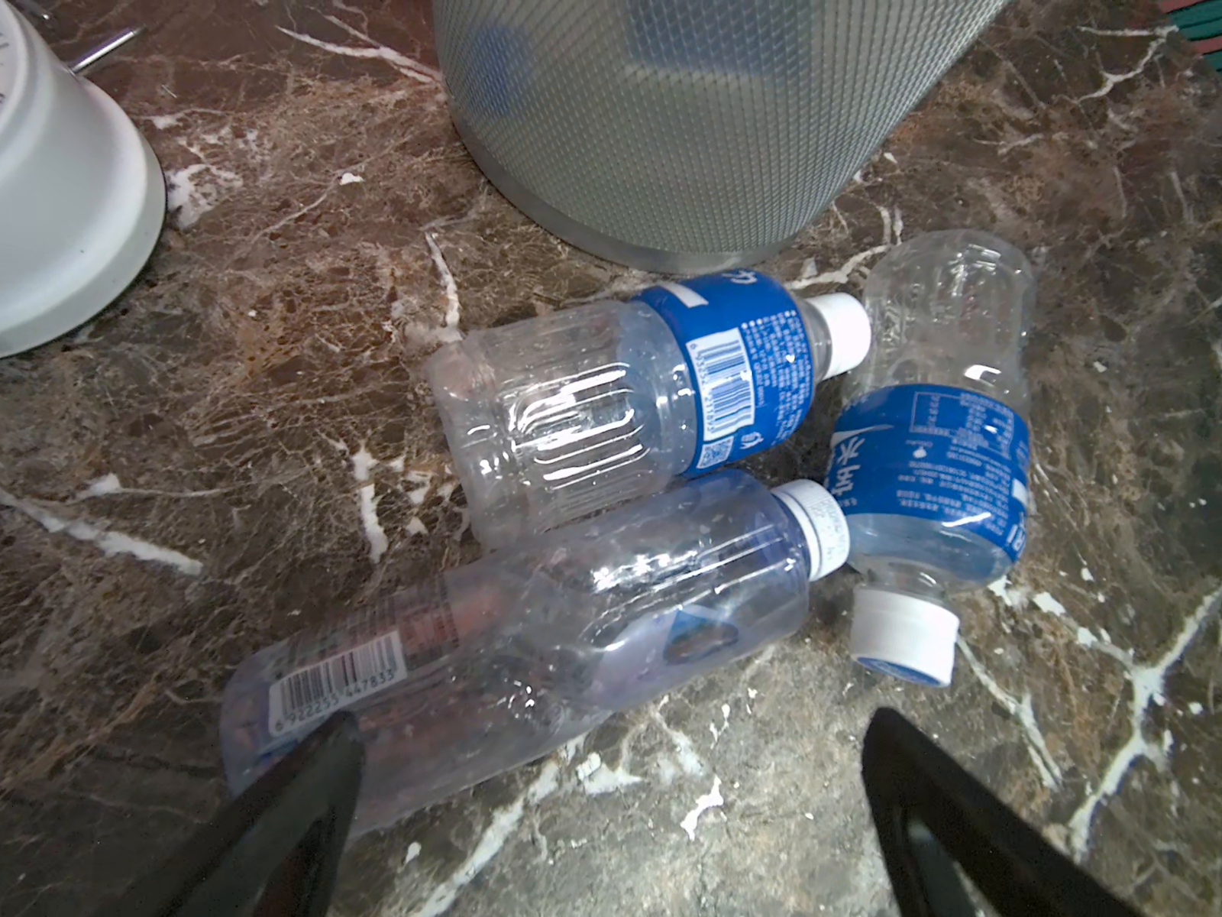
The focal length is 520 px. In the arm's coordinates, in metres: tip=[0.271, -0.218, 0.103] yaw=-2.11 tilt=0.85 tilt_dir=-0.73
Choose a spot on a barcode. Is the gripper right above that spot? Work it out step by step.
Barcode: pixel (356, 673)
Going straight down, the gripper lands at: (569, 714)
Gap right in the image ≈ -0.051 m
Gap up in the image ≈ 0.011 m
Image right, in the arm's axes = (cos(yaw), sin(yaw)) = (cos(-2.11), sin(-2.11)) = (-0.513, -0.858)
Image up, in the arm's axes = (-sin(yaw), cos(yaw)) = (0.858, -0.513)
Move = gap right * image right + gap up * image up = -0.051 * (-0.513, -0.858) + 0.011 * (0.858, -0.513) = (0.036, 0.038) m
New position = tip + move = (0.271, -0.218) + (0.036, 0.038) = (0.307, -0.180) m
Distance to move = sqrt(0.036^2 + 0.038^2) = 0.052 m
Lined up (within 0.02 m)? 0.052 >= 0.02, so no
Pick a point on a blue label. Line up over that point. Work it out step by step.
Blue label: pixel (732, 316)
Going straight down, the gripper lands at: (569, 714)
Gap right in the image ≈ 0.047 m
Gap up in the image ≈ 0.106 m
Image right, in the arm's axes = (cos(yaw), sin(yaw)) = (cos(-2.11), sin(-2.11)) = (-0.513, -0.858)
Image up, in the arm's axes = (-sin(yaw), cos(yaw)) = (0.858, -0.513)
Move = gap right * image right + gap up * image up = 0.047 * (-0.513, -0.858) + 0.106 * (0.858, -0.513) = (0.067, -0.095) m
New position = tip + move = (0.271, -0.218) + (0.067, -0.095) = (0.338, -0.313) m
Distance to move = sqrt(0.067^2 + (-0.095)^2) = 0.116 m
Lined up already (within 0.02 m)? 0.116 >= 0.02, so no
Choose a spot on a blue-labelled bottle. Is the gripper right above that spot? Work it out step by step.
Blue-labelled bottle: pixel (931, 437)
Going straight down, the gripper lands at: (569, 714)
Gap right in the image ≈ 0.117 m
Gap up in the image ≈ 0.075 m
Image right, in the arm's axes = (cos(yaw), sin(yaw)) = (cos(-2.11), sin(-2.11)) = (-0.513, -0.858)
Image up, in the arm's axes = (-sin(yaw), cos(yaw)) = (0.858, -0.513)
Move = gap right * image right + gap up * image up = 0.117 * (-0.513, -0.858) + 0.075 * (0.858, -0.513) = (0.004, -0.139) m
New position = tip + move = (0.271, -0.218) + (0.004, -0.139) = (0.275, -0.357) m
Distance to move = sqrt(0.004^2 + (-0.139)^2) = 0.139 m
Lined up (within 0.02 m)? 0.139 >= 0.02, so no
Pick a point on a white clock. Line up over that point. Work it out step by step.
White clock: pixel (24, 170)
Going straight down, the gripper lands at: (569, 714)
Gap right in the image ≈ -0.162 m
Gap up in the image ≈ 0.138 m
Image right, in the arm's axes = (cos(yaw), sin(yaw)) = (cos(-2.11), sin(-2.11)) = (-0.513, -0.858)
Image up, in the arm's axes = (-sin(yaw), cos(yaw)) = (0.858, -0.513)
Move = gap right * image right + gap up * image up = -0.162 * (-0.513, -0.858) + 0.138 * (0.858, -0.513) = (0.202, 0.068) m
New position = tip + move = (0.271, -0.218) + (0.202, 0.068) = (0.473, -0.150) m
Distance to move = sqrt(0.202^2 + 0.068^2) = 0.213 m
Lined up already (within 0.02 m)? 0.213 >= 0.02, so no
